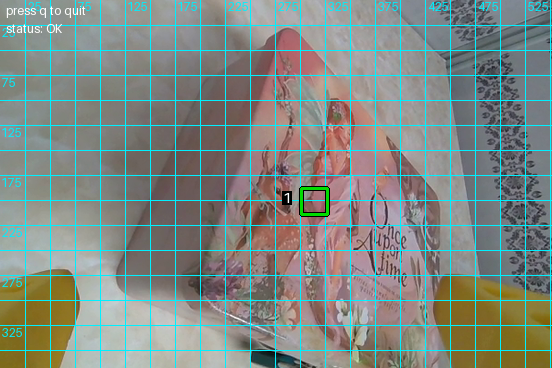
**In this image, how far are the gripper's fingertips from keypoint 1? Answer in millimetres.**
124 mm

